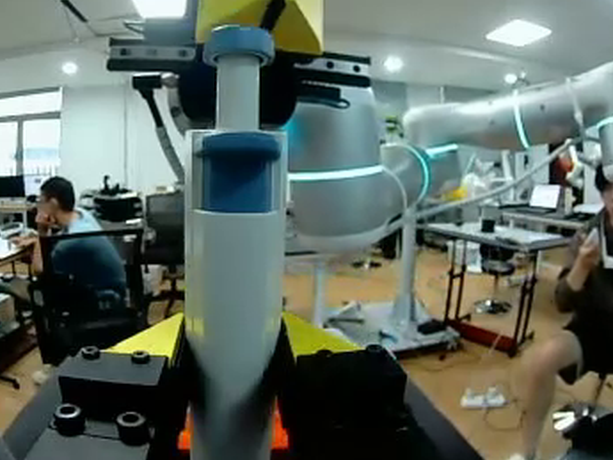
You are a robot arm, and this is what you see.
What's the z-distance of the surface at (505, 350) from the camera? Roughly is fine. Don't use digits.
Two hundred sixteen centimetres.
What's the z-distance of the surface at (437, 329) from the camera? Roughly is fine. Don't use digits.
Two hundred forty-one centimetres.
What's the z-distance of the surface at (485, 357) from the camera? Roughly is fine. Don't use digits.
Two hundred fifteen centimetres.
What's the z-distance of the surface at (23, 77) from the camera? Roughly is fine. Don't use digits.
Three hundred seventy-three centimetres.
What's the z-distance of the surface at (96, 29) from the camera? Roughly is fine. Don't use digits.
Two hundred ninety-two centimetres.
